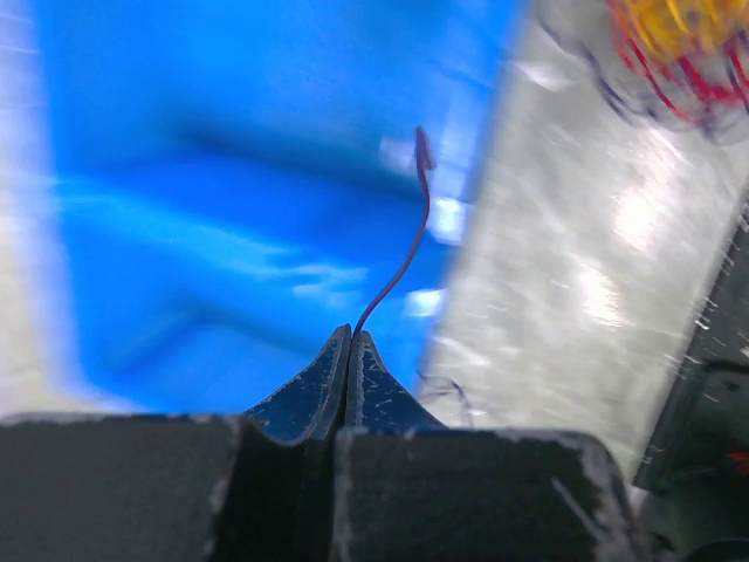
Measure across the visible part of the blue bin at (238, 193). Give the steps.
True size ~ 24.5 cm
Edges: (59, 205), (469, 205)
Size in pixels = 469 - 59 = 410 px
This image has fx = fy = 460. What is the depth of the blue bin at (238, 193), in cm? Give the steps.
Depth = focal length * true size / size in pixels = 460 * 24.5 / 410 = 27.5 cm
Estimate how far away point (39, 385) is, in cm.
60.1
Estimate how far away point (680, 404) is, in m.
0.312
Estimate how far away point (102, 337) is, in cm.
32.8
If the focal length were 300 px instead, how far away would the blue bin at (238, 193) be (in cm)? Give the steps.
Depth = focal length * true size / size in pixels = 300 * 24.5 / 410 = 17.9 cm
